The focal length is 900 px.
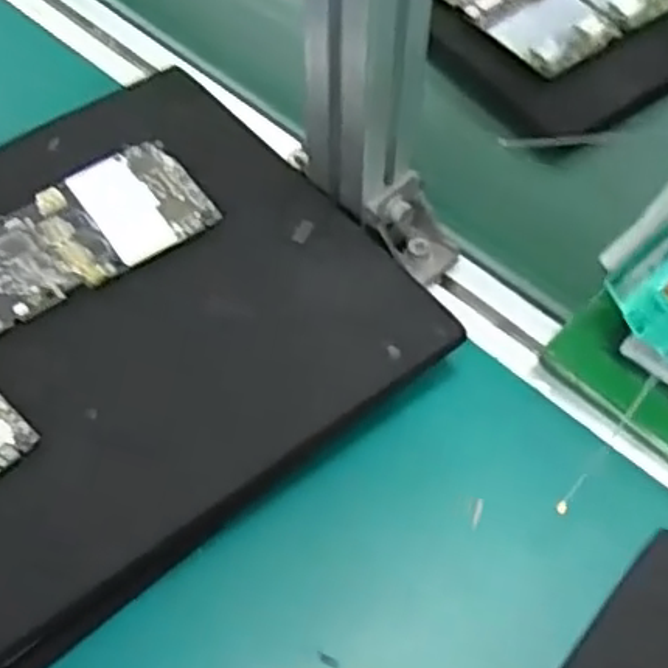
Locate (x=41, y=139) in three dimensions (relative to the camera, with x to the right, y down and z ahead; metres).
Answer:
(-0.158, -0.103, 0.496)

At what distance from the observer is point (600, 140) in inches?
22.23

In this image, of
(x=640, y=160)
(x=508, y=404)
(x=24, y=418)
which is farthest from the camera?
(x=640, y=160)

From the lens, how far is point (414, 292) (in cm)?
43.1

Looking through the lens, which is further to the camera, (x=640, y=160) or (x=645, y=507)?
(x=640, y=160)

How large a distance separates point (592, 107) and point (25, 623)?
43.8 cm

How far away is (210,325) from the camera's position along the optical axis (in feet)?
1.40

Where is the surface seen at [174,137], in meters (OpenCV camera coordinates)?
(-0.086, -0.103, 0.493)

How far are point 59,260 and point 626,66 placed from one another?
14.40 inches

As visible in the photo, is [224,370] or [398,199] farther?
[398,199]

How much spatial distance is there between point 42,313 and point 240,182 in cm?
12.0

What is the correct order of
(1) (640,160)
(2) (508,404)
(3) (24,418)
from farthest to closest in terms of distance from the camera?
(1) (640,160), (2) (508,404), (3) (24,418)

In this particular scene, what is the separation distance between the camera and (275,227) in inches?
18.06

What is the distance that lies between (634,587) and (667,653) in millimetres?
28

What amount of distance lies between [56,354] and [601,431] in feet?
0.85

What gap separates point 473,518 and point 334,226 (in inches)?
6.42

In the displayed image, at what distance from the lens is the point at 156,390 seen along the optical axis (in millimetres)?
404

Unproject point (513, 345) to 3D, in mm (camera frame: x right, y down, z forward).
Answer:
(92, 7, 465)

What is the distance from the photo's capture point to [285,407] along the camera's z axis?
402mm

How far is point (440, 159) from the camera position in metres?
0.54

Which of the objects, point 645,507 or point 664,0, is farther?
point 664,0

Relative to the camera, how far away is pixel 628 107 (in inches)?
22.42

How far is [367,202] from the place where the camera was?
45.8cm
